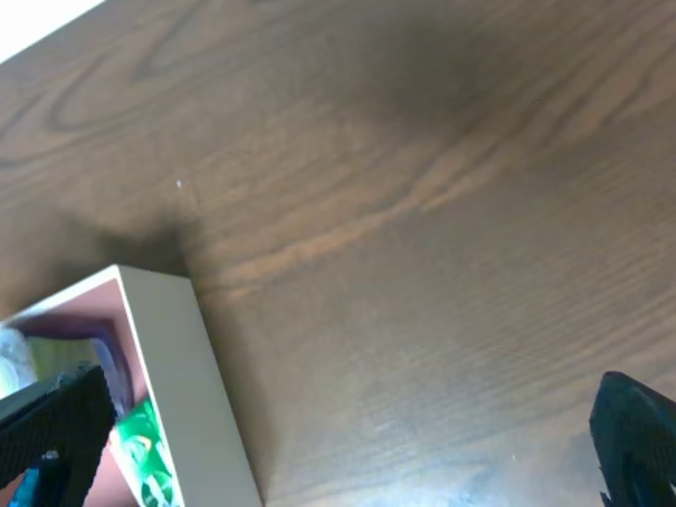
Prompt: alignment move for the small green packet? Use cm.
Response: 15.1 cm to the left, 23.2 cm down

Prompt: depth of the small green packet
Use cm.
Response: 36.7 cm

